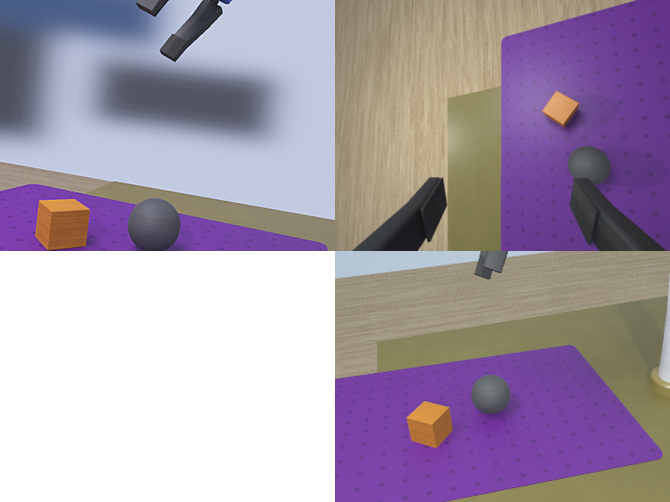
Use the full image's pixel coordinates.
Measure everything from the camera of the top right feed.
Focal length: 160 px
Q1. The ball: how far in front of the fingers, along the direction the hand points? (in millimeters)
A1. 142

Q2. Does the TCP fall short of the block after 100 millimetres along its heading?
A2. Yes.

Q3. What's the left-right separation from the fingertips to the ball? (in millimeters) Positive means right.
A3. +131

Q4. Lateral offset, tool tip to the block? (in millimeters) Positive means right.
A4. +100

